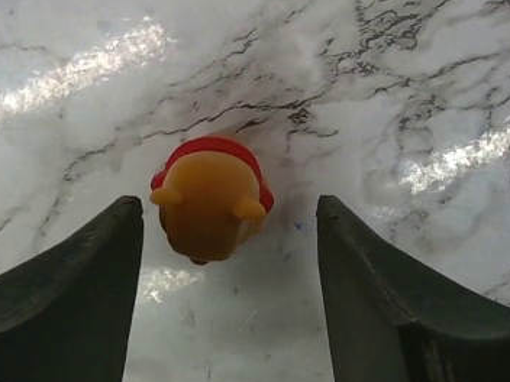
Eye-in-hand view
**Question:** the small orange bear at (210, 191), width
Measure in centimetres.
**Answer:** 2.6

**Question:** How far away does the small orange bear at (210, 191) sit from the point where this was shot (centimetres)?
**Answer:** 12.6

